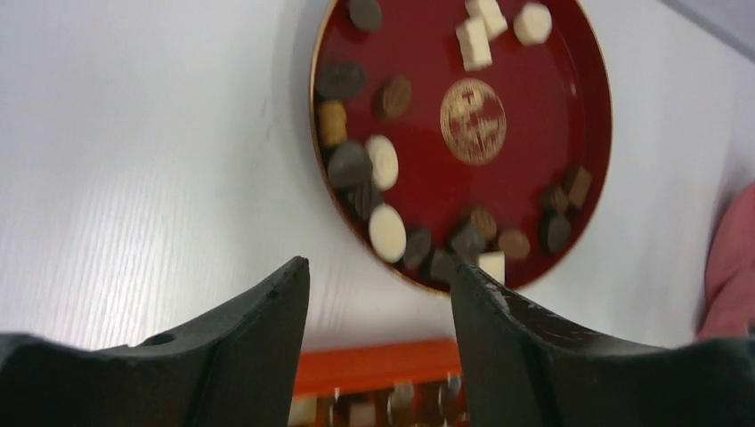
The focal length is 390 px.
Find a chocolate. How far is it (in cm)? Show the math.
Pixel: (387, 233)
Edges: (383, 203), (391, 262)
Apparent span = √((391 − 383)² + (262 − 203)²) = 60 px
Real span ≈ 4.4 cm
Depth = focal length × real span ÷ apparent span = 390 × 4.4 ÷ 60 = 28.6 cm
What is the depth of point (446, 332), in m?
0.335
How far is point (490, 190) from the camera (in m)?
0.342
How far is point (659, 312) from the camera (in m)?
0.469
